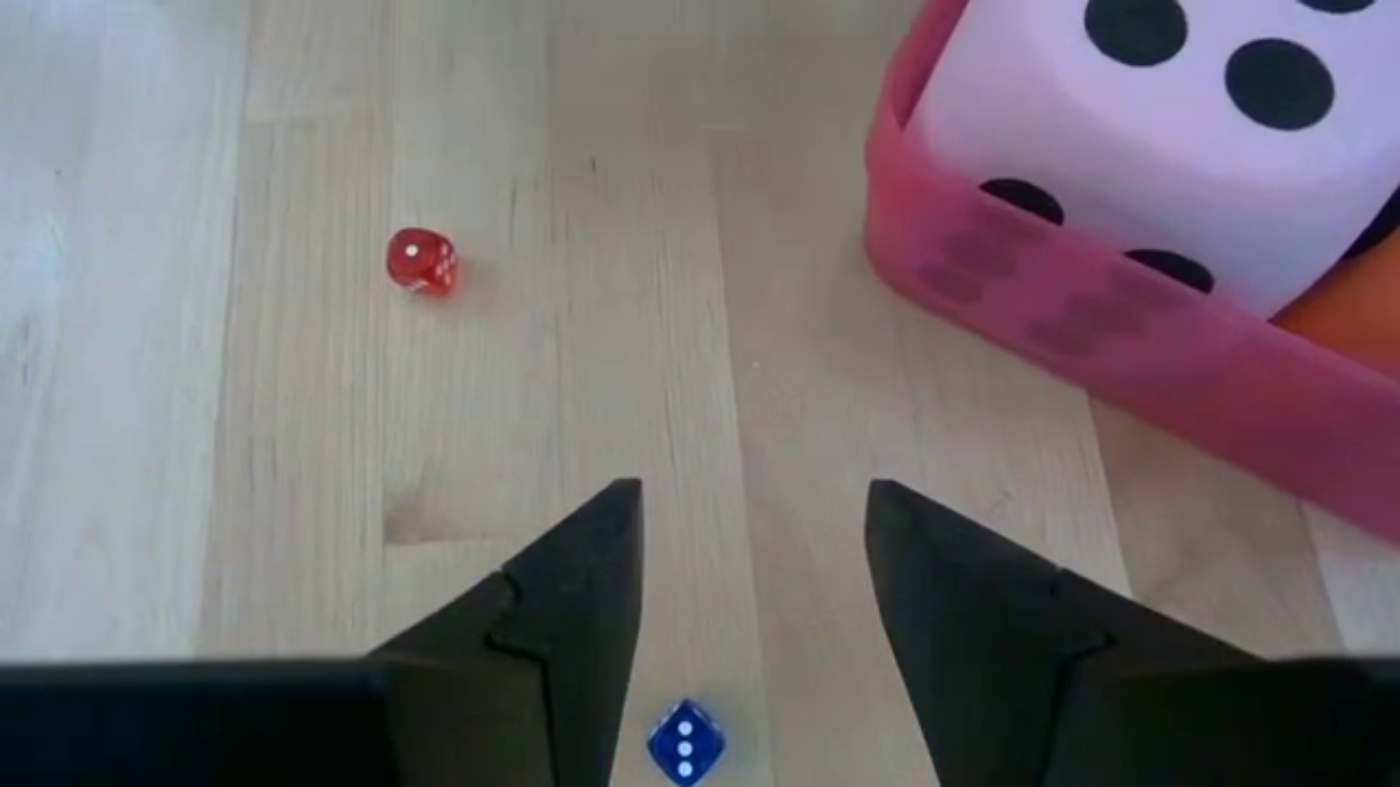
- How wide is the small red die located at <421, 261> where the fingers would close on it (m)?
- 0.018m.
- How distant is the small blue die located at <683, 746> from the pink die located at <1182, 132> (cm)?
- 15.8cm.
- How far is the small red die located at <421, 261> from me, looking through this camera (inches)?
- 7.5in.
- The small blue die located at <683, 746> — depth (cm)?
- 16.1cm.
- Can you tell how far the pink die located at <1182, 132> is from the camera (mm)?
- 122mm.
